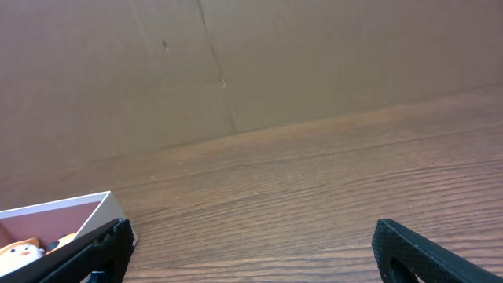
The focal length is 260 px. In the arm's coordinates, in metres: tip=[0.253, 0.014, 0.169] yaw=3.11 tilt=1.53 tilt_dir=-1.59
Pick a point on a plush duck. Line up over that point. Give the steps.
Plush duck: pixel (21, 252)
Going straight down, the gripper lands: below the image
Offset right in the image ≈ -0.351 m
Offset up in the image ≈ 0.165 m
Image right, in the arm's axes = (cos(yaw), sin(yaw)) = (cos(3.11), sin(3.11)) = (-1.000, 0.032)
Image up, in the arm's axes = (-sin(yaw), cos(yaw)) = (-0.032, -1.000)
Move = offset right · image right + offset up · image up = -0.351 · (-1.000, 0.032) + 0.165 · (-0.032, -1.000) = (0.346, -0.176) m
Target = tip + move = (0.253, 0.014) + (0.346, -0.176) = (0.599, -0.162) m
Distance to move = √(0.346² + (-0.176)²) = 0.388 m
Lined up to begin with (within 0.02 m)? 0.388 ≥ 0.02, so no
